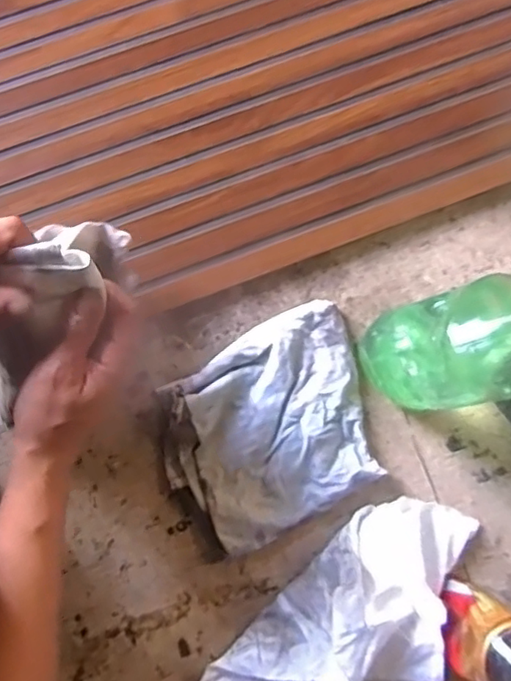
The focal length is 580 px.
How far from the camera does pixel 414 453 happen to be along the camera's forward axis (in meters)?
0.538

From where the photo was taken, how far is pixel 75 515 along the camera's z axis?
0.486 metres

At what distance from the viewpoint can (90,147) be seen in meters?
0.489

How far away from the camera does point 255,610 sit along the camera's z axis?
1.664ft

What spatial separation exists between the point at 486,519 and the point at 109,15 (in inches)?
22.01

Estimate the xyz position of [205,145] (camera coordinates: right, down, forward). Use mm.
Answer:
(-50, -182, 507)

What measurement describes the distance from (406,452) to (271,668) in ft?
0.651

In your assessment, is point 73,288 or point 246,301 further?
point 246,301

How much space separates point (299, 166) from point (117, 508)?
337 mm

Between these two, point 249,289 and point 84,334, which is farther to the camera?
point 249,289

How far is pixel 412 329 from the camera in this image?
1.600 feet

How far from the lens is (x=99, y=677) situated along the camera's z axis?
487 mm

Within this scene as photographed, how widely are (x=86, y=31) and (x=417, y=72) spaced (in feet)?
1.038

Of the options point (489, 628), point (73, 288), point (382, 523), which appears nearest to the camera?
point (73, 288)

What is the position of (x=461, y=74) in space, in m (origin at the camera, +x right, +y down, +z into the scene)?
(0.187, -0.258, 0.555)

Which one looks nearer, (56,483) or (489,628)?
(56,483)

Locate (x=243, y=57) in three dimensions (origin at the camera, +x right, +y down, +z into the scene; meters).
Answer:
(-0.015, -0.271, 0.517)

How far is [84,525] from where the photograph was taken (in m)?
0.487

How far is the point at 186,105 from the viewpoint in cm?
50.4

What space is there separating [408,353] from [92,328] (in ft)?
0.811

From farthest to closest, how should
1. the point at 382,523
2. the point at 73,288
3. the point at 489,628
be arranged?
the point at 382,523, the point at 489,628, the point at 73,288

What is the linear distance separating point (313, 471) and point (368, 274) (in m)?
0.178

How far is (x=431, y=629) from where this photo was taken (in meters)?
0.489
